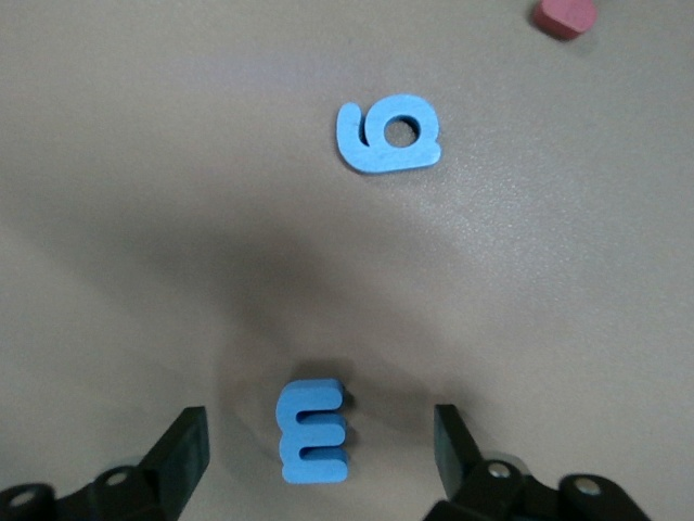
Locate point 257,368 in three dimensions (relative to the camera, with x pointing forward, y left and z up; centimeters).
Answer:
(15.3, 3.4, -3.9)

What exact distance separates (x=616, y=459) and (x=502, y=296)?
0.246 feet

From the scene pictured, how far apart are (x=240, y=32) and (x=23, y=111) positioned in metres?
0.08

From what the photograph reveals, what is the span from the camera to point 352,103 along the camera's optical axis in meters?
0.13

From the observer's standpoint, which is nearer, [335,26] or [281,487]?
[335,26]

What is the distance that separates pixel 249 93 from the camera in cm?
14.0

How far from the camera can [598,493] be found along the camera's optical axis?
9.4 centimetres

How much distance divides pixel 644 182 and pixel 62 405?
0.735 feet

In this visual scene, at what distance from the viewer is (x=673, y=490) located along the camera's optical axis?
0.501ft

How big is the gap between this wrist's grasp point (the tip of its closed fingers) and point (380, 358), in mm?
36

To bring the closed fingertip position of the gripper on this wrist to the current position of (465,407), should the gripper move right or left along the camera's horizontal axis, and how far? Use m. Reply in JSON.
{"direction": "right", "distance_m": 0.053}

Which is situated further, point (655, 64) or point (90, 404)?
point (90, 404)

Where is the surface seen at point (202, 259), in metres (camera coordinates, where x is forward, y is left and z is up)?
(0.148, 0.052, 0.001)

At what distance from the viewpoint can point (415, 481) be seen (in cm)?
15.7

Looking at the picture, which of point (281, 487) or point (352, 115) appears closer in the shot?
point (352, 115)

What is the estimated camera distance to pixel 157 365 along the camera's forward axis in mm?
154

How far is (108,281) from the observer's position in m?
0.15

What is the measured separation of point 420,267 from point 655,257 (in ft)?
0.26

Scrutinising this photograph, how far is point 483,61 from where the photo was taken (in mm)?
136

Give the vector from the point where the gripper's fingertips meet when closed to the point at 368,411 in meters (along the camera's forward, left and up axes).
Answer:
(-0.010, -0.018, 0.005)

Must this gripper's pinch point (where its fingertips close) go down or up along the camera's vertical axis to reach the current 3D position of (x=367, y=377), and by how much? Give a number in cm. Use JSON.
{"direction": "up", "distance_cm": 1.8}

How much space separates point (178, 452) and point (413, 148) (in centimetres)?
12.0

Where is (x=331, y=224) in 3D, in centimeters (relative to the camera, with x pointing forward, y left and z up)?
(14.5, 0.6, 1.3)

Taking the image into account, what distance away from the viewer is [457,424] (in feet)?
0.44

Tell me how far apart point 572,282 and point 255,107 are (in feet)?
0.41
